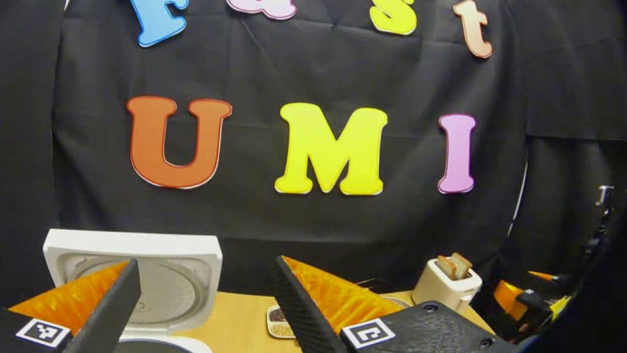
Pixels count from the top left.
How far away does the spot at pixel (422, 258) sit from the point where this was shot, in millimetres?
916 millimetres.
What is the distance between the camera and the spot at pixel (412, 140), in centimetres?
87.6 centimetres.
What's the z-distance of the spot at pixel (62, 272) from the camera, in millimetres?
236 millimetres.
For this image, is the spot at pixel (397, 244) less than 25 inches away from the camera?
No.
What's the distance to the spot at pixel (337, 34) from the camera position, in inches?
30.4 inches.
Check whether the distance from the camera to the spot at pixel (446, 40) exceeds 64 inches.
No.
